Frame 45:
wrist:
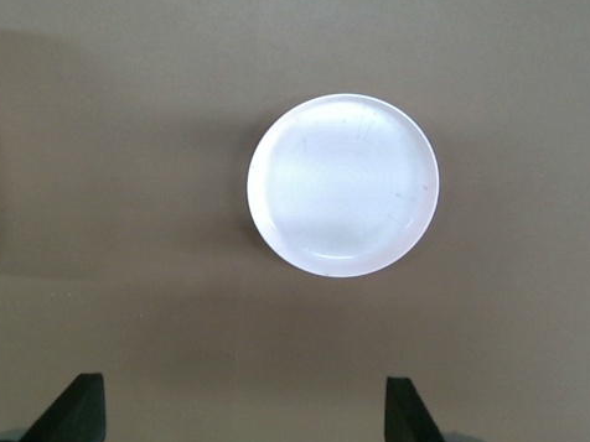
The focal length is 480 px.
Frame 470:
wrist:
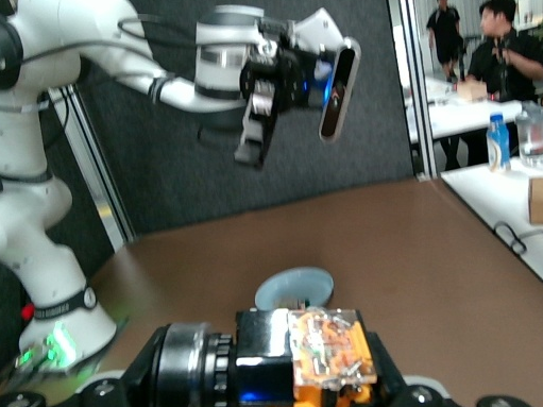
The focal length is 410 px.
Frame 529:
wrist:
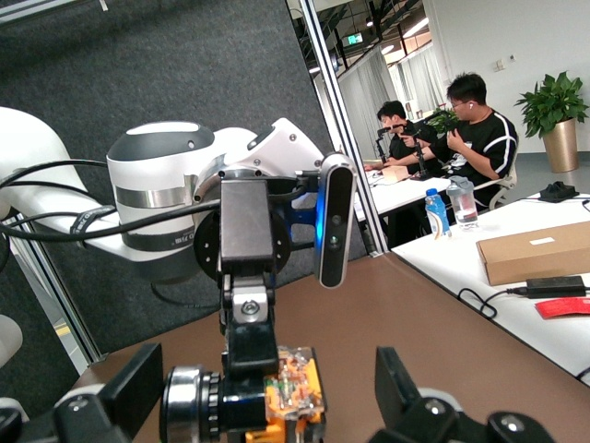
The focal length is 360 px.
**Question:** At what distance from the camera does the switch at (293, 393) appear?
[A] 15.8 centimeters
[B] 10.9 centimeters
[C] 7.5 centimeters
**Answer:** [A] 15.8 centimeters

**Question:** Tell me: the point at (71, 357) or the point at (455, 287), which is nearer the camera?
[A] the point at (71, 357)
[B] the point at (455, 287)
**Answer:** [B] the point at (455, 287)

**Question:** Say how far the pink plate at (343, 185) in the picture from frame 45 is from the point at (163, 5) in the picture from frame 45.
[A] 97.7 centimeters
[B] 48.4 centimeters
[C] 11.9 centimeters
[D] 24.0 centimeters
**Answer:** [D] 24.0 centimeters

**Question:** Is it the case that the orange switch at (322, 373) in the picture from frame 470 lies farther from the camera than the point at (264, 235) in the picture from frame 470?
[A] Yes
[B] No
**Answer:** [B] No

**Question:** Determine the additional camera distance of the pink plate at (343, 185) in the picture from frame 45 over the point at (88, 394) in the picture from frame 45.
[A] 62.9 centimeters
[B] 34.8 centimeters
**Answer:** [B] 34.8 centimeters

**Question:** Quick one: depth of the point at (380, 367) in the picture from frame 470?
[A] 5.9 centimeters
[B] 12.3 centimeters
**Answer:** [B] 12.3 centimeters

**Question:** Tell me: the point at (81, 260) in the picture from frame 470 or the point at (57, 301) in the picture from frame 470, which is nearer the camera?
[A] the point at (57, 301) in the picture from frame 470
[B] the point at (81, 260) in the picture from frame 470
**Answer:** [A] the point at (57, 301) in the picture from frame 470

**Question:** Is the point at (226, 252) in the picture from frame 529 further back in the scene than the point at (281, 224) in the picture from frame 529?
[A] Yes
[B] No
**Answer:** [B] No

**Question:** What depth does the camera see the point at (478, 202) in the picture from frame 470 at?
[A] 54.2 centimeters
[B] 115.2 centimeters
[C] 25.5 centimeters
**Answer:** [B] 115.2 centimeters

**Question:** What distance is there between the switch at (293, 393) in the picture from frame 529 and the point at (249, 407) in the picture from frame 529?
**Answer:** 2.0 centimeters.

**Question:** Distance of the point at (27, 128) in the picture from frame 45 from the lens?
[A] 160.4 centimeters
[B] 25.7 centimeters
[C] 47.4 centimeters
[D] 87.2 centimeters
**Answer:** [C] 47.4 centimeters

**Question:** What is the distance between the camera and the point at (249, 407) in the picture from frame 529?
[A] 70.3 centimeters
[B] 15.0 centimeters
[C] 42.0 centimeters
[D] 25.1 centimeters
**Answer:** [B] 15.0 centimeters

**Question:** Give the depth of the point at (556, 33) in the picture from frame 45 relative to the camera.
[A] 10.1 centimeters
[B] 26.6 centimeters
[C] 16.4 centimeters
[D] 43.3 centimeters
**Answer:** [D] 43.3 centimeters

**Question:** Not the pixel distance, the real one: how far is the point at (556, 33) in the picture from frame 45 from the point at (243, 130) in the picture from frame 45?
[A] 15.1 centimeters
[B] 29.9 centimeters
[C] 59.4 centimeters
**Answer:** [B] 29.9 centimeters

